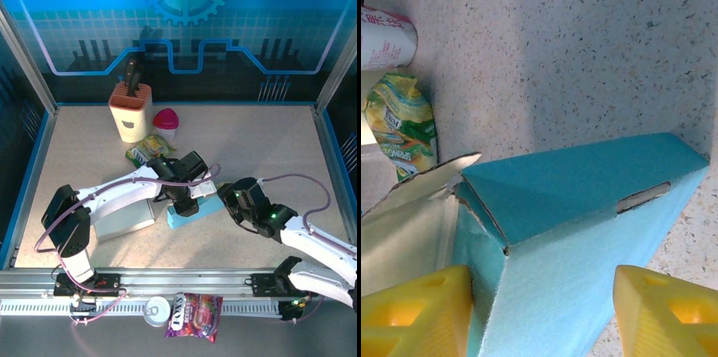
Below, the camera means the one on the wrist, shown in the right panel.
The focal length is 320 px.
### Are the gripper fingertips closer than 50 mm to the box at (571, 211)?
Yes

